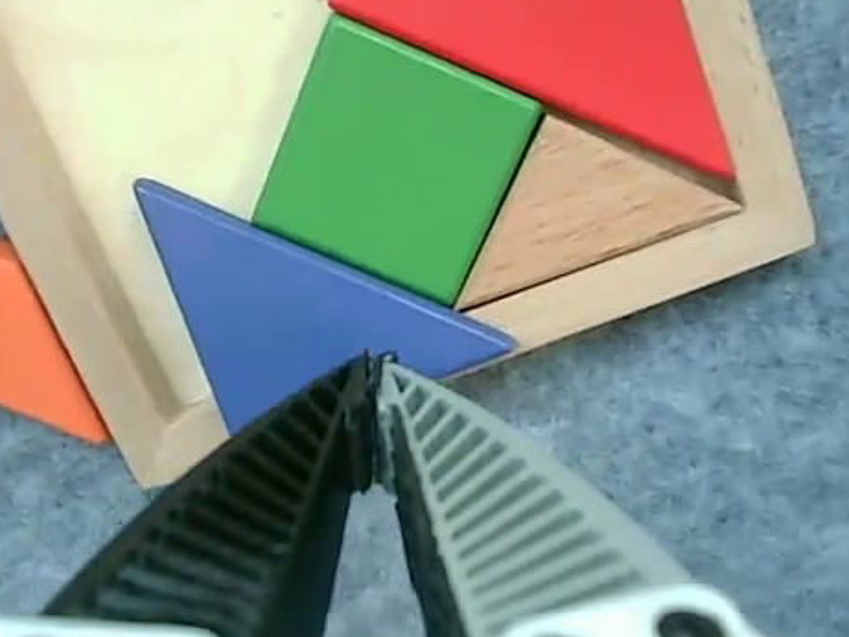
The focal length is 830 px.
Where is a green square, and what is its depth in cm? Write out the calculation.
Pixel: (402, 150)
Edge pixels: (291, 117), (498, 205)
Apparent size = sqrt((498 - 291)**2 + (205 - 117)**2) = 225 px
Actual size ~ 3.5 cm
Distance from the camera = focal length * actual size / apparent size = 830 * 3.5 / 225 = 12.9 cm
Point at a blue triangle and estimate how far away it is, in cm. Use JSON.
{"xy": [279, 313], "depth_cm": 13.7}
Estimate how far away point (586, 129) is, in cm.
13.1
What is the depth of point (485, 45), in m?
0.126
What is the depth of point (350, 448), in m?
0.116
